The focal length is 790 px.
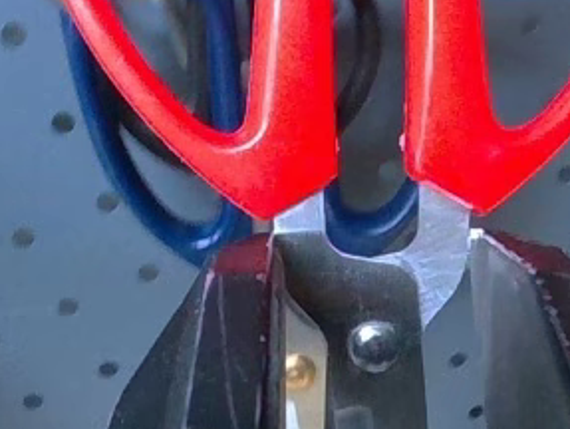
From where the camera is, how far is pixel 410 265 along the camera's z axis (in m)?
0.104

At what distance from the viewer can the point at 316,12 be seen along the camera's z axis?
94 millimetres

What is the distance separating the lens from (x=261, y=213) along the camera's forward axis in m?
0.101

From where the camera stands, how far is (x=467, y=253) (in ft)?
0.333

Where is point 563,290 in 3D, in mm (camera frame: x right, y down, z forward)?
(31, 8, 86)

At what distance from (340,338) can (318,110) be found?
3.2 centimetres

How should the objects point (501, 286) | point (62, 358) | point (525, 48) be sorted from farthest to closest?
point (62, 358)
point (525, 48)
point (501, 286)

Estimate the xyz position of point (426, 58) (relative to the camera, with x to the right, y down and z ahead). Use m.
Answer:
(0.017, -0.019, 0.095)

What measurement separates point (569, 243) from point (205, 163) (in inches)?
6.38

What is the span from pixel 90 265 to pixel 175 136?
0.126 meters

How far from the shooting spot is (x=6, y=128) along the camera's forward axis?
0.637 feet

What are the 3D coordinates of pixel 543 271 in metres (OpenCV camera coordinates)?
(0.029, 0.007, 0.089)

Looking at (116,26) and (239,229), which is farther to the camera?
(239,229)

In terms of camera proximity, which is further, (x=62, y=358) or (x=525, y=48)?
(x=62, y=358)

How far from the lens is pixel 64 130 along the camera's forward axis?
196 mm

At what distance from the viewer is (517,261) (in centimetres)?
9.2

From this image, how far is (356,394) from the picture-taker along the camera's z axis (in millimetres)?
110

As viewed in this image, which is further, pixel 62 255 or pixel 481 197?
pixel 62 255

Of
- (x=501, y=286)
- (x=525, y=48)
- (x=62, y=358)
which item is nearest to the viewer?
(x=501, y=286)

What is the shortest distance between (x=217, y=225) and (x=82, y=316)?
5.1 centimetres

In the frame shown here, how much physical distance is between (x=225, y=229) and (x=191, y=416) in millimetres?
131

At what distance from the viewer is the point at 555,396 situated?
7.5 centimetres
